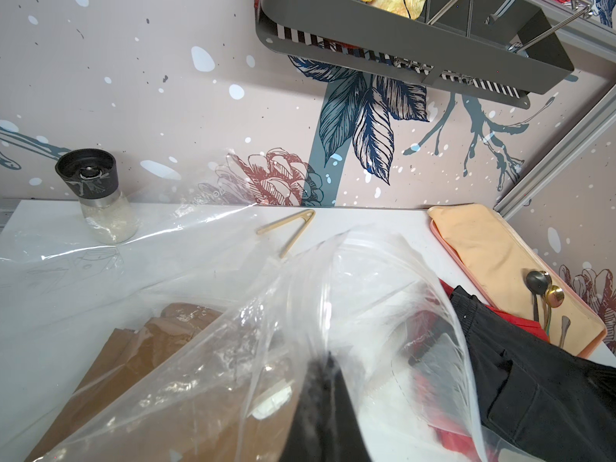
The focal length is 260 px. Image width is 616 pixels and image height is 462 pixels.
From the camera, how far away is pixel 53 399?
0.309 m

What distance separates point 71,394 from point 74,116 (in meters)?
0.357

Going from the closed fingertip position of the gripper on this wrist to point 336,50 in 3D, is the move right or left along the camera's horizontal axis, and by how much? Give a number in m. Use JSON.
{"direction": "right", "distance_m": 0.026}

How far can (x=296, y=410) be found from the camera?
72 millimetres

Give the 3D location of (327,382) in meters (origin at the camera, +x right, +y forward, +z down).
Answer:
(0.006, 0.081, 0.044)

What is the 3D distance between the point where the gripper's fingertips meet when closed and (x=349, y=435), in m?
0.033

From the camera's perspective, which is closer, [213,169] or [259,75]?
[259,75]

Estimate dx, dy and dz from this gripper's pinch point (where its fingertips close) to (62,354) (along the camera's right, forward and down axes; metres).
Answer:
(-0.304, 0.239, 0.093)

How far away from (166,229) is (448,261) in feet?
1.942

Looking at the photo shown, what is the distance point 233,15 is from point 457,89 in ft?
1.038

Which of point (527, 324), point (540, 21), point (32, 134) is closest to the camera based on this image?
point (540, 21)

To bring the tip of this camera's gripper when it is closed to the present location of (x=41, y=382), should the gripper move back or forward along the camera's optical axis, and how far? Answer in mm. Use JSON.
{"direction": "forward", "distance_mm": 219}

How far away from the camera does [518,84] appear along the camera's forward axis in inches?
12.55

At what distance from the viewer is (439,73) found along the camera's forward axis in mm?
291

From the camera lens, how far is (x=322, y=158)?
0.558m

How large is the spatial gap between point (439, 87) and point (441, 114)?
0.279 meters

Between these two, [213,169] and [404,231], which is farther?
[404,231]

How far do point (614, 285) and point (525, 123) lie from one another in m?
0.411

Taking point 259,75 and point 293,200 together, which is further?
point 293,200

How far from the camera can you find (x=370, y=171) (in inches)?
24.12

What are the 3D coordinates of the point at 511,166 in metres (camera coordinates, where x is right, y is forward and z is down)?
(0.588, 0.716, -0.174)

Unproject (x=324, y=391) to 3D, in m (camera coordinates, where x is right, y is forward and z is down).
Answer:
(0.005, 0.078, 0.045)

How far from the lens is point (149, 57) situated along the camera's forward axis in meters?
0.372

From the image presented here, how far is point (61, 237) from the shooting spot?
1.387ft

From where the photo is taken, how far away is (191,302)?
40.7 centimetres

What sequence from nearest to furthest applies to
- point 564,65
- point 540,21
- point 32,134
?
point 564,65, point 540,21, point 32,134

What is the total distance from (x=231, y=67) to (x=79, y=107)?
0.752 ft
